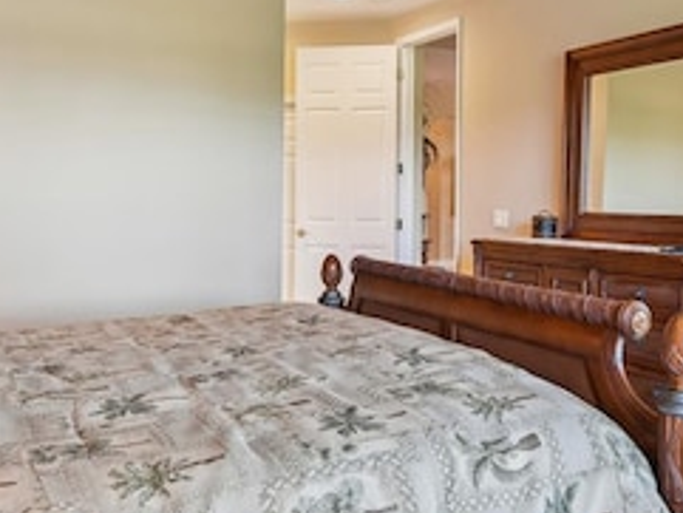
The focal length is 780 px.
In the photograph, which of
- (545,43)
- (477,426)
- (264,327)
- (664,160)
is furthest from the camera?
(545,43)

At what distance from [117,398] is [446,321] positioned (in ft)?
3.32

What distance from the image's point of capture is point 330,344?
7.25 feet

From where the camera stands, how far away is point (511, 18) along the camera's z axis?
4691 millimetres

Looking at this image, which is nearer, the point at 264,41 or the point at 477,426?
the point at 477,426

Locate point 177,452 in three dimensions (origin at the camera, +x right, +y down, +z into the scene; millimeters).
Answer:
(-260, 324, 1405)

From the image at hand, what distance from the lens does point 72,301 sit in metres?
4.18

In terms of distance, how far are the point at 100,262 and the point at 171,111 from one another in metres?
0.86

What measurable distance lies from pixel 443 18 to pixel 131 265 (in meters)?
2.70

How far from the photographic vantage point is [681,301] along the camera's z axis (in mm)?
2833

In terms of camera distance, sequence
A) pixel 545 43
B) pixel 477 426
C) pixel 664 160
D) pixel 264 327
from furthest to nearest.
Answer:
pixel 545 43 → pixel 664 160 → pixel 264 327 → pixel 477 426

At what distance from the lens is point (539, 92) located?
4436 millimetres

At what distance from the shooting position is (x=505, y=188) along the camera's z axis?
4.78 m

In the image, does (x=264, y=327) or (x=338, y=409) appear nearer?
(x=338, y=409)

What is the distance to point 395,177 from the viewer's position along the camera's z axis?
5445 mm

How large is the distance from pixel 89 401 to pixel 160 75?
283 cm

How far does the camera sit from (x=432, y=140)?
756 centimetres

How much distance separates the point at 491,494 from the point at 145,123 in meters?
3.35

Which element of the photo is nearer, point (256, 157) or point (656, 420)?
point (656, 420)

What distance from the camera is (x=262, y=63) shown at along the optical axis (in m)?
4.48

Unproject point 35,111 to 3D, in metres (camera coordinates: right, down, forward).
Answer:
(-1.44, -0.72, 4.08)

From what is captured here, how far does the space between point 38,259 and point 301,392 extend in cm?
276

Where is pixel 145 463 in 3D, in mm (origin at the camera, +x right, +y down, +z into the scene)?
(-301, 331, 1365)
